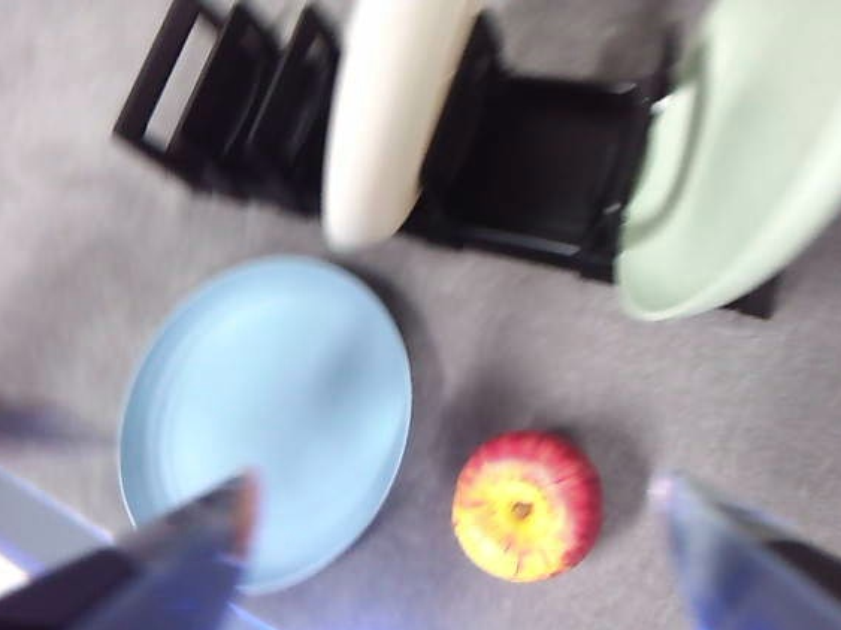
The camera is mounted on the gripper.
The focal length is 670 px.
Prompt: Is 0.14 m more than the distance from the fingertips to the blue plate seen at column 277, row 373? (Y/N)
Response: N

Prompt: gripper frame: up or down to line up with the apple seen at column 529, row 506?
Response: down

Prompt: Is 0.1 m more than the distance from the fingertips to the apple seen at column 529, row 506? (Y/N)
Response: N

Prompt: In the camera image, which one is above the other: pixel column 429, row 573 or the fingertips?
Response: the fingertips

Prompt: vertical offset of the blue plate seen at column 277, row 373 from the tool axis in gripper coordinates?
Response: down: 0.093 m

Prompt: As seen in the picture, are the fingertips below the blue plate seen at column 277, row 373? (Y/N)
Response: Y

